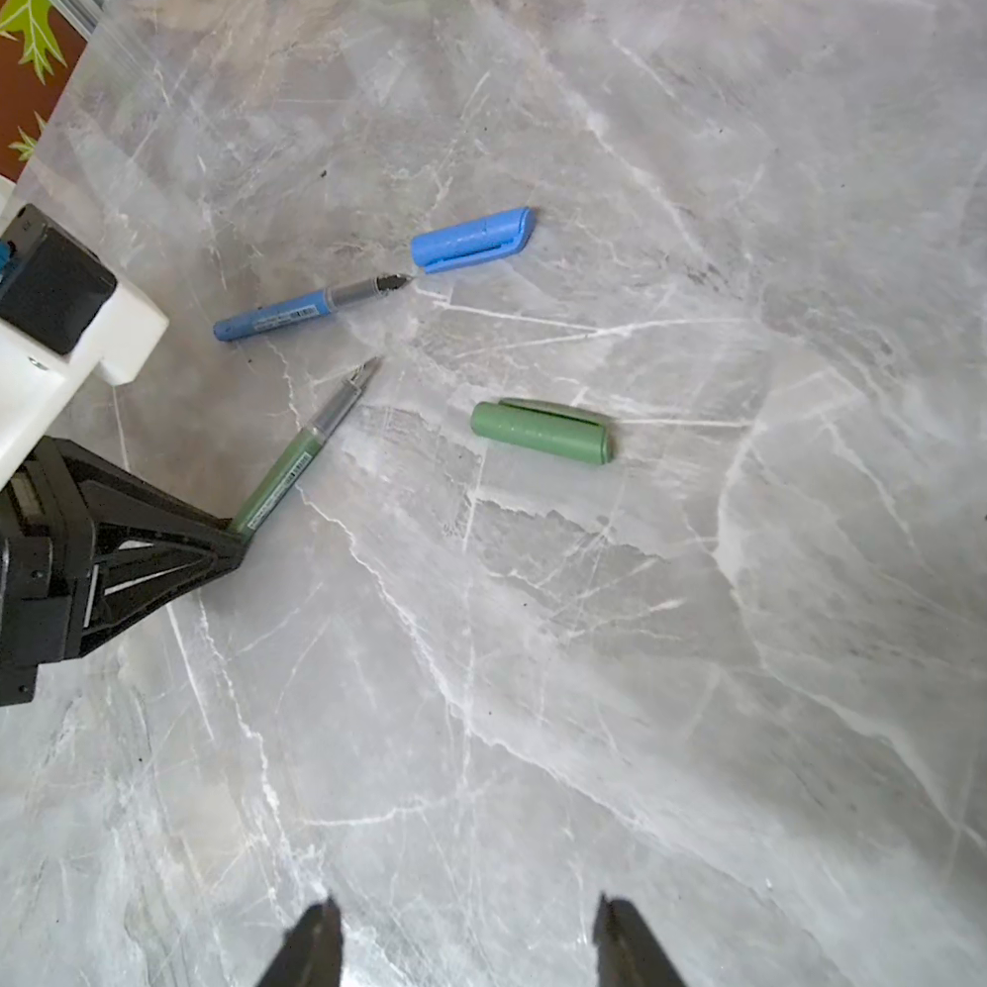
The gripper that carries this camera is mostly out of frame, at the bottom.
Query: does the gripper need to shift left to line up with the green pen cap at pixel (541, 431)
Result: no
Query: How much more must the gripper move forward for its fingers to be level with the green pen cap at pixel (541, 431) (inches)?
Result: Moving straight along its axis, the tool tip reaches the level of the green pen cap at pixel (541, 431) after 7.2 inches.
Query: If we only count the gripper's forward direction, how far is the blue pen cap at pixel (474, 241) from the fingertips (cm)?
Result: Ignoring sideways offset, the blue pen cap at pixel (474, 241) is ahead of the fingertips along the gripper's axis by 26.3 centimetres.
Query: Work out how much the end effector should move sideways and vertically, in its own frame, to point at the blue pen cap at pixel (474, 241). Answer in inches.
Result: To center the blue pen cap at pixel (474, 241) on the tool axis, the gripper moves 0.2 inches right and 2.9 inches up.
